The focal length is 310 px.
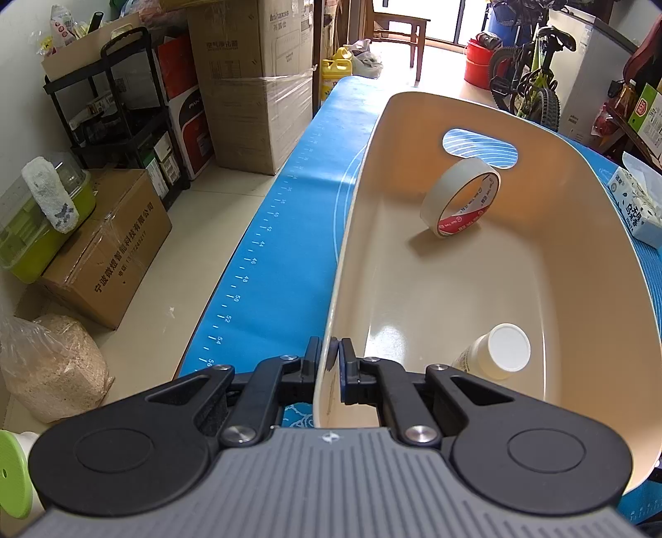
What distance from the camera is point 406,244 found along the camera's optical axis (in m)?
0.276

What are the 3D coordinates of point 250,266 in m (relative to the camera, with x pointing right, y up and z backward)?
(-0.071, 0.004, -0.263)

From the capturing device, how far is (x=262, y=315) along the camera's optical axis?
23.7 centimetres

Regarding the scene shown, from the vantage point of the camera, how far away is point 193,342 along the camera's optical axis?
220mm

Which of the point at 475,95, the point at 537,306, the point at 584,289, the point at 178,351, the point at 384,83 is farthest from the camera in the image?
the point at 475,95

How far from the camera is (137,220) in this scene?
2.283 ft

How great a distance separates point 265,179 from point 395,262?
33.30 inches

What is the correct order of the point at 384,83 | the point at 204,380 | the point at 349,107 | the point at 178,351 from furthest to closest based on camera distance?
the point at 178,351, the point at 384,83, the point at 349,107, the point at 204,380

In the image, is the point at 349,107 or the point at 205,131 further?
the point at 205,131

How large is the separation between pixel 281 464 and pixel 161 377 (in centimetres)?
72.1

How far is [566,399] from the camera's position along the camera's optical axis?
180 millimetres

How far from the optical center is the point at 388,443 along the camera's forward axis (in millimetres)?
53

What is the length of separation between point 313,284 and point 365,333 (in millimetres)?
61

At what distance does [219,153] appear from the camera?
986 mm

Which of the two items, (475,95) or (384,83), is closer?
(384,83)

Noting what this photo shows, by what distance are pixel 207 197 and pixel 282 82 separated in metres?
0.446

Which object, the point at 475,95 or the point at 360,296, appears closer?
the point at 360,296

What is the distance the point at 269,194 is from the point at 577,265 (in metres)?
0.308

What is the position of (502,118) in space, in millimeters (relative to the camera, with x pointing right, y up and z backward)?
(156, 139, -227)

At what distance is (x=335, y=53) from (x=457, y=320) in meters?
1.551

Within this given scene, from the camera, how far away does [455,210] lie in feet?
0.933

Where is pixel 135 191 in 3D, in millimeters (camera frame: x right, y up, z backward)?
(-511, 206, -670)

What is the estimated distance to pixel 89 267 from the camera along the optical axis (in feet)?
1.801
